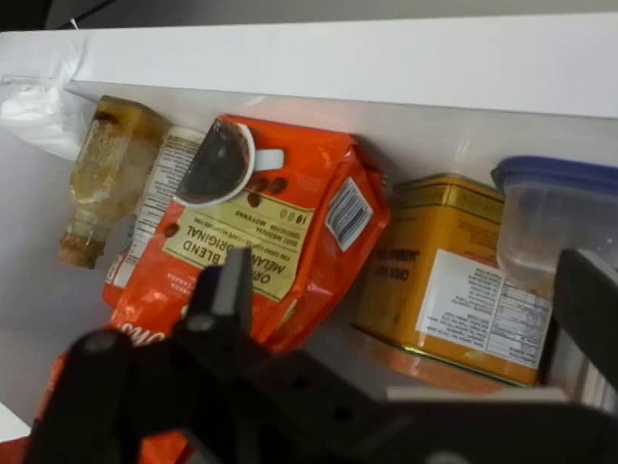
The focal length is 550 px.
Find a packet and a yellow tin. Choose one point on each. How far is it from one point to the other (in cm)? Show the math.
Packet: pixel (266, 216), depth ≈ 29.9 cm
Yellow tin: pixel (469, 235), depth ≈ 30.3 cm
Offset in the image plane ≈ 11.2 cm
Depth offset = 30.3 - 29.9 = 0.4 cm
Distance = √(offset in the image plane² + depth offset²) = √(11.2² + 0.4²) = 11.2 cm
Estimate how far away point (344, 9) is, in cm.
57.2
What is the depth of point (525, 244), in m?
0.25
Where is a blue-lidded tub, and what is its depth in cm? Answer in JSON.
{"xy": [574, 228], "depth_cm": 23.5}
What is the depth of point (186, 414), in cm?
11.4
